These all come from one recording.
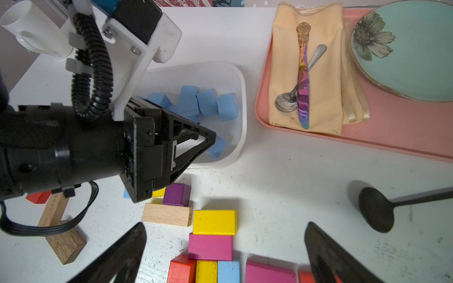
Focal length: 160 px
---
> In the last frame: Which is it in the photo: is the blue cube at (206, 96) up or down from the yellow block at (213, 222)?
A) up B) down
A
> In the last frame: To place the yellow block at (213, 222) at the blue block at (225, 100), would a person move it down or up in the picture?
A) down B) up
B
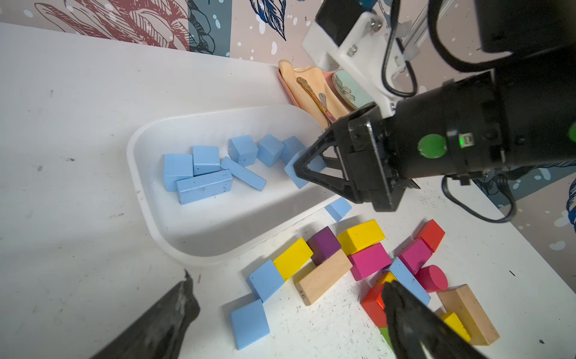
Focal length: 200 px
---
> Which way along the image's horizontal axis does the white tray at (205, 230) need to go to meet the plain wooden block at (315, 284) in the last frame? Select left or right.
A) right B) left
A
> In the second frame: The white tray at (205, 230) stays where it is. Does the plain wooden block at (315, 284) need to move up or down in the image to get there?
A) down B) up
B
